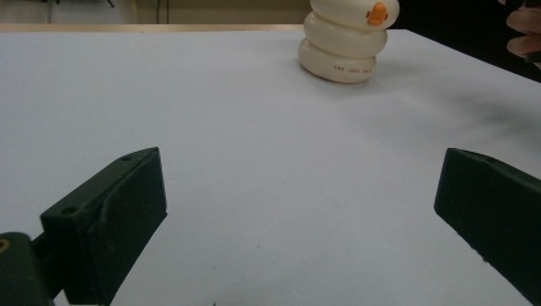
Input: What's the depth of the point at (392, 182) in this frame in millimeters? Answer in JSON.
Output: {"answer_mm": 209}
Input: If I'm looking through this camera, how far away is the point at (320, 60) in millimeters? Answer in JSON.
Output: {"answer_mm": 327}
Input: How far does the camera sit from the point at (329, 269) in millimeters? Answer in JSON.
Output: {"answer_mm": 146}
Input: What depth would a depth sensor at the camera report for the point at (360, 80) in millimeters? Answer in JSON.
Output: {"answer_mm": 343}
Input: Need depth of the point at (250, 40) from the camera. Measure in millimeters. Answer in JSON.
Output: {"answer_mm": 412}
